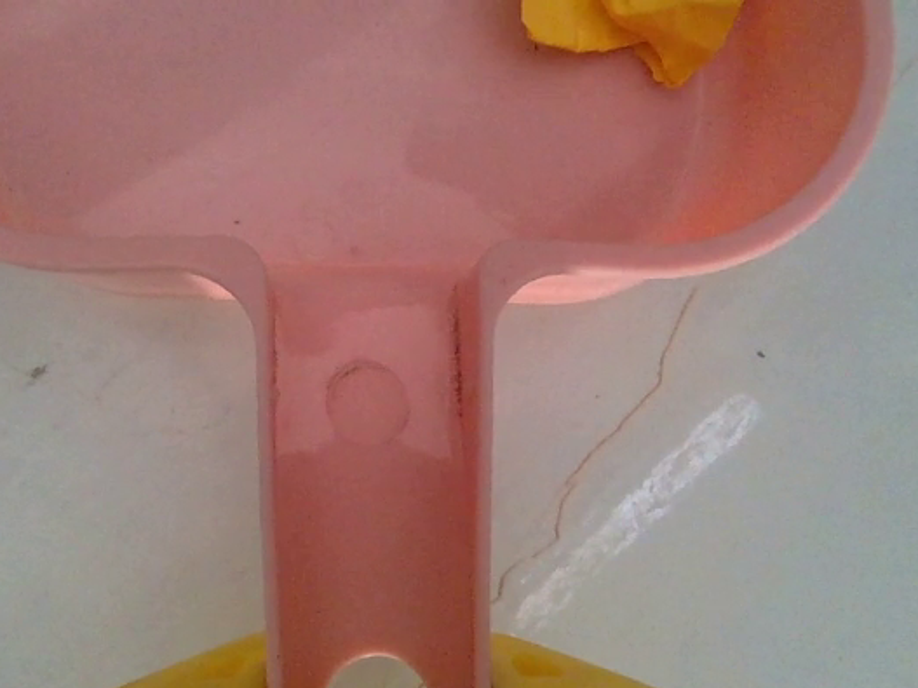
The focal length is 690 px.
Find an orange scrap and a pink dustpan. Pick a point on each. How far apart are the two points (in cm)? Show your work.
Orange scrap: at (647, 28), depth: about 10.8 cm
Pink dustpan: at (337, 157), depth: about 11.0 cm
Offset across the image: about 5.3 cm
Depth offset = 11.0 - 10.8 = 0.2 cm
Straight-line distance = sqrt(offset across the image^2 + depth offset^2) = sqrt(5.3^2 + 0.2^2) = 5.3 cm
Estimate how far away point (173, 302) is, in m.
0.107
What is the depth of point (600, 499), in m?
0.114
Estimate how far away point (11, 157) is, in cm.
10.5
